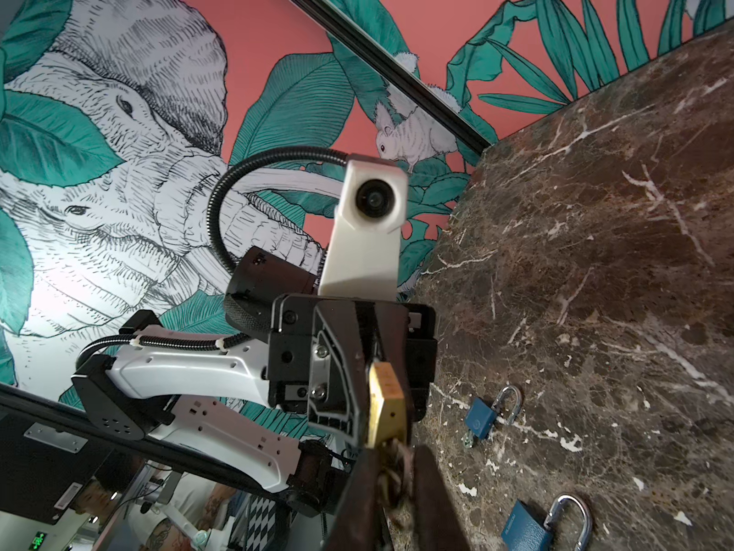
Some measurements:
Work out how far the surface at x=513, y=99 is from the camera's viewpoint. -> 642 mm
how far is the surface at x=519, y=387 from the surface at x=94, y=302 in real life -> 859 mm
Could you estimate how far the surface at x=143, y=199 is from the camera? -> 717 mm
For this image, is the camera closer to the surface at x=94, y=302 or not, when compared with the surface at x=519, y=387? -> no
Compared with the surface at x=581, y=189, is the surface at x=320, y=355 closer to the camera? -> yes
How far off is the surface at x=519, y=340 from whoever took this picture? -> 374 mm
